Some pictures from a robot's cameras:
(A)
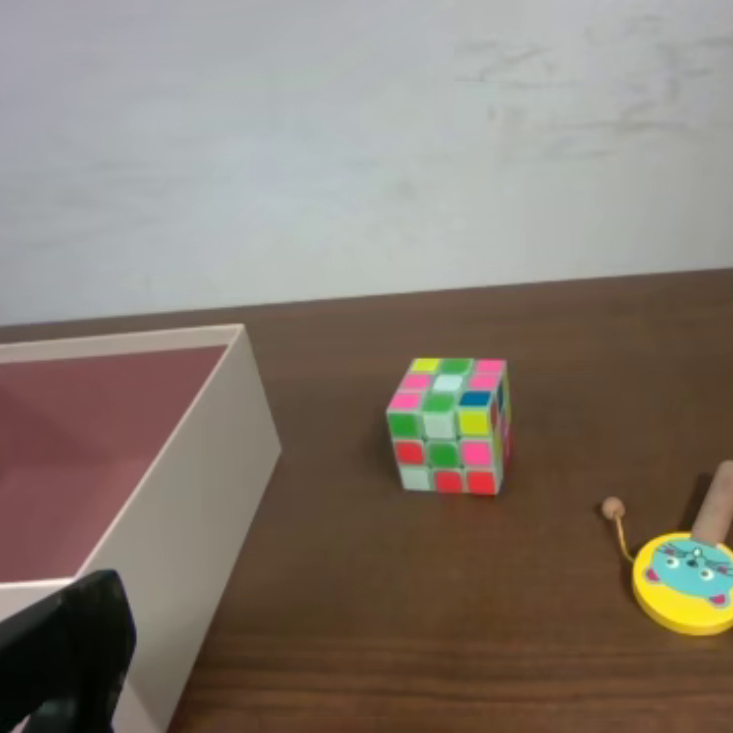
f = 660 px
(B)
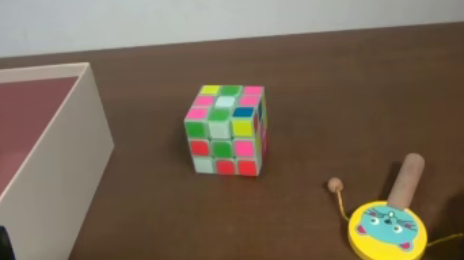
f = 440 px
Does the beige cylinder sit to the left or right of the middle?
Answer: right
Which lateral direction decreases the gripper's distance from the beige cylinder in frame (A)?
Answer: right
